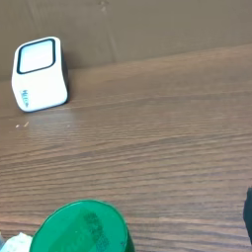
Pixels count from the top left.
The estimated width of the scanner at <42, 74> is 0.095 meters.
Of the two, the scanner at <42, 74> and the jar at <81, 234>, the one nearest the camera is the jar.
